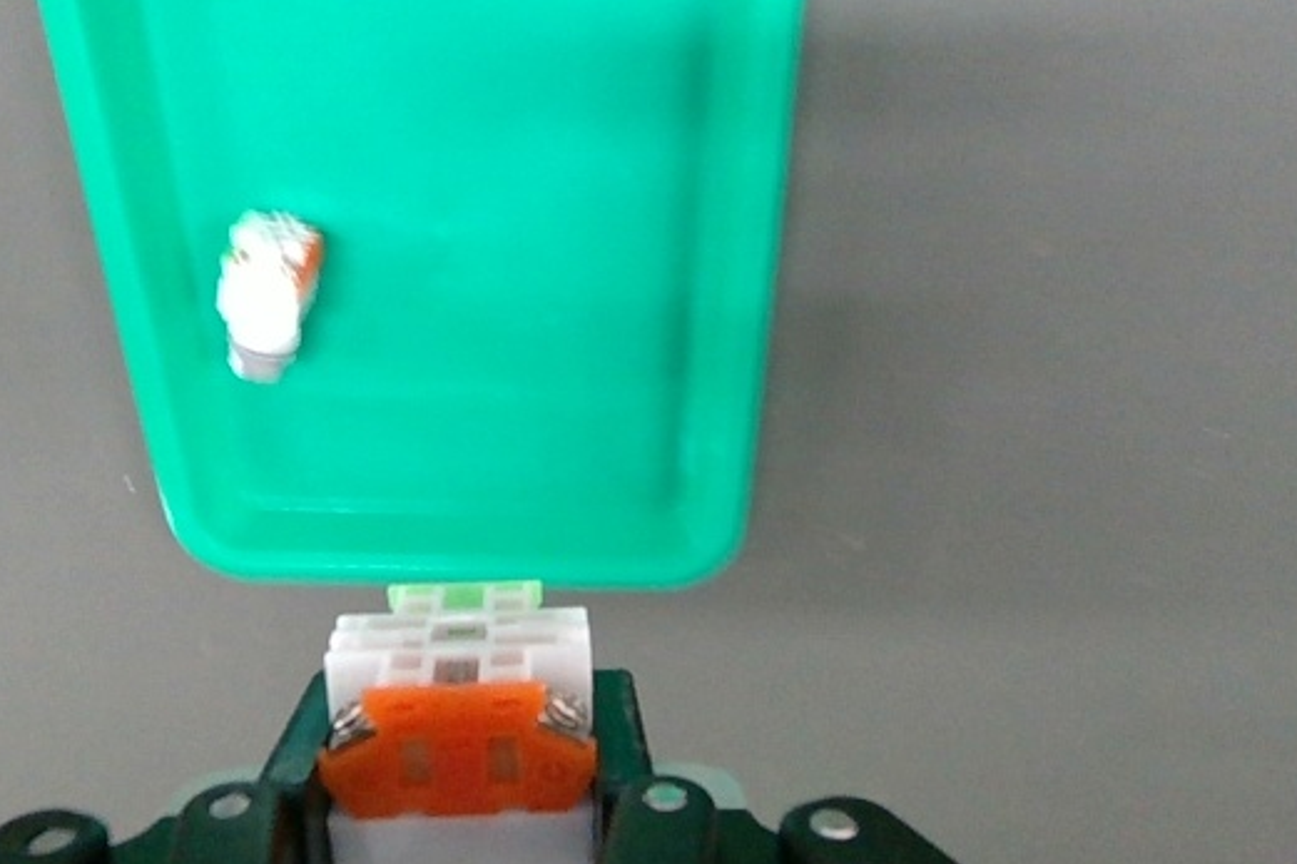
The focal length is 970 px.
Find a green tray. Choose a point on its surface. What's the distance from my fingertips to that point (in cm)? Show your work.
Where the fingertips would meet: pixel (474, 766), depth ≈ 16.4 cm
Green tray: pixel (474, 31), depth ≈ 36.2 cm
Ahead = object depth − fingertip depth = 36.2 − 16.4 = 19.8 cm
Right of the fingertips ≈ -1.3 cm
Down from the fingertips ≈ -20.2 cm
Straight-line distance = √(ahead² + right² + down²) = √(19.8² + (-1.3)² + (-20.2)²) = 28.3 cm
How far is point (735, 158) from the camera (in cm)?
35.6
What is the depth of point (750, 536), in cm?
47.1
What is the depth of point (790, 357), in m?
0.422
